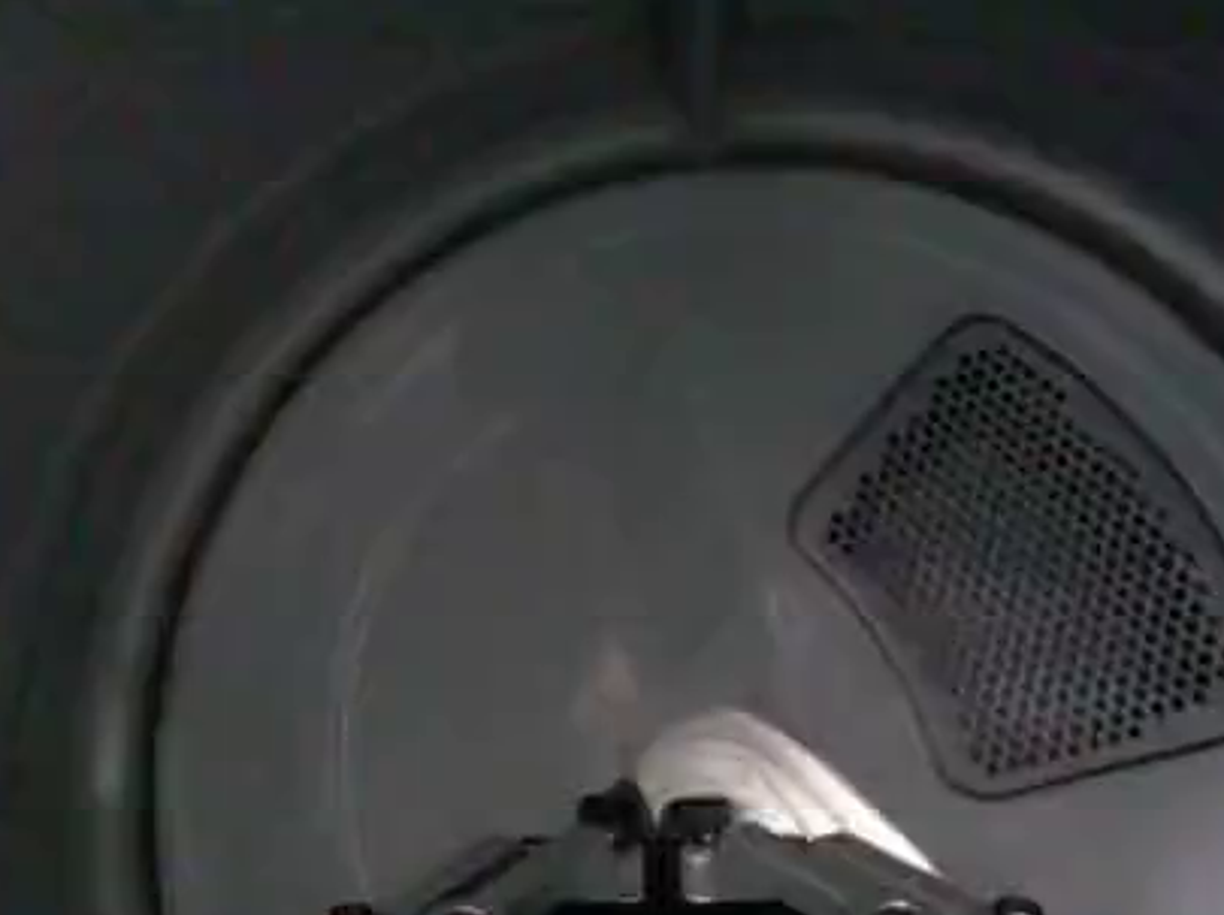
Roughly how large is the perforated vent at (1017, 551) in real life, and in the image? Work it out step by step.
Physical size ≈ 22.1 cm
Edges: (909, 379), (1145, 755)
Apparent size = √((1145 - 909)² + (755 - 379)²) = 444 px
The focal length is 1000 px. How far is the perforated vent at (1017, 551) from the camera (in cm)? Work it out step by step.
Distance = focal length × physical size / apparent size = 1000 × 22.1 / 444 = 49.8 cm
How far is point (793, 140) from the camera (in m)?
0.523
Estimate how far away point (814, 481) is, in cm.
53.9
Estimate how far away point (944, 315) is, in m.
0.529
